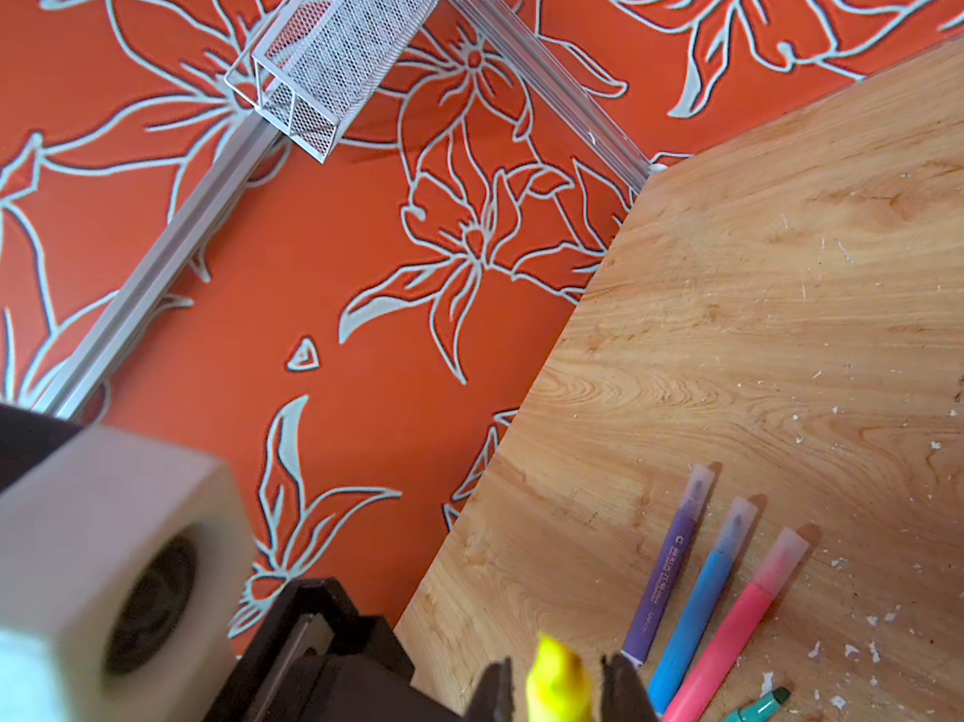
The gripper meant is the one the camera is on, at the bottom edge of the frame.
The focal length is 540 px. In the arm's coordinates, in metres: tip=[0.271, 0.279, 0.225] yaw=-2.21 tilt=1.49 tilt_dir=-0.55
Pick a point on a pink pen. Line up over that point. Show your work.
Pink pen: pixel (691, 699)
Where the gripper would land: (552, 686)
Error right in the image: about -0.108 m (as if seen from straight overhead; perspective puts the point's pixel right of the landing spot)
Error up in the image: about 0.104 m (as if seen from straight overhead; perspective puts the point's pixel below the landing spot)
Image right, in the arm's axes = (cos(yaw), sin(yaw)) = (cos(-2.21), sin(-2.21)) = (-0.597, -0.803)
Image up, in the arm's axes = (-sin(yaw), cos(yaw)) = (0.803, -0.597)
Move = error right * image right + error up * image up = -0.108 * (-0.597, -0.803) + 0.104 * (0.803, -0.597) = (0.148, 0.025) m
Target = tip + move = (0.271, 0.279) + (0.148, 0.025) = (0.419, 0.304) m
Distance to move = sqrt(0.148^2 + 0.025^2) = 0.150 m
Lined up before moving (within 0.02 m)? 0.150 >= 0.02, so no
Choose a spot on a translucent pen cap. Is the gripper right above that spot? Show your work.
Translucent pen cap: pixel (788, 551)
Where the gripper would land: (552, 686)
Error right in the image: about -0.024 m (as if seen from straight overhead; perspective puts the point's pixel right of the landing spot)
Error up in the image: about 0.148 m
Image right, in the arm's axes = (cos(yaw), sin(yaw)) = (cos(-2.21), sin(-2.21)) = (-0.597, -0.803)
Image up, in the arm's axes = (-sin(yaw), cos(yaw)) = (0.803, -0.597)
Move = error right * image right + error up * image up = -0.024 * (-0.597, -0.803) + 0.148 * (0.803, -0.597) = (0.133, -0.069) m
Target = tip + move = (0.271, 0.279) + (0.133, -0.069) = (0.404, 0.210) m
Distance to move = sqrt(0.133^2 + (-0.069)^2) = 0.150 m
Lined up (within 0.02 m)? 0.150 >= 0.02, so no
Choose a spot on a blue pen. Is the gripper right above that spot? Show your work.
Blue pen: pixel (739, 518)
Where the gripper would land: (552, 686)
Error right in the image: about -0.045 m (as if seen from straight overhead; perspective puts the point's pixel right of the landing spot)
Error up in the image: about 0.185 m
Image right, in the arm's axes = (cos(yaw), sin(yaw)) = (cos(-2.21), sin(-2.21)) = (-0.597, -0.803)
Image up, in the arm's axes = (-sin(yaw), cos(yaw)) = (0.803, -0.597)
Move = error right * image right + error up * image up = -0.045 * (-0.597, -0.803) + 0.185 * (0.803, -0.597) = (0.175, -0.074) m
Target = tip + move = (0.271, 0.279) + (0.175, -0.074) = (0.446, 0.205) m
Distance to move = sqrt(0.175^2 + (-0.074)^2) = 0.190 m
Lined up (within 0.02 m)? 0.190 >= 0.02, so no
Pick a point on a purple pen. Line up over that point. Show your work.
Purple pen: pixel (681, 535)
Where the gripper would land: (552, 686)
Error right in the image: about -0.087 m (as if seen from straight overhead; perspective puts the point's pixel right of the landing spot)
Error up in the image: about 0.199 m
Image right, in the arm's axes = (cos(yaw), sin(yaw)) = (cos(-2.21), sin(-2.21)) = (-0.597, -0.803)
Image up, in the arm's axes = (-sin(yaw), cos(yaw)) = (0.803, -0.597)
Move = error right * image right + error up * image up = -0.087 * (-0.597, -0.803) + 0.199 * (0.803, -0.597) = (0.212, -0.049) m
Target = tip + move = (0.271, 0.279) + (0.212, -0.049) = (0.483, 0.230) m
Distance to move = sqrt(0.212^2 + (-0.049)^2) = 0.218 m
Lined up before moving (within 0.02 m)? 0.218 >= 0.02, so no
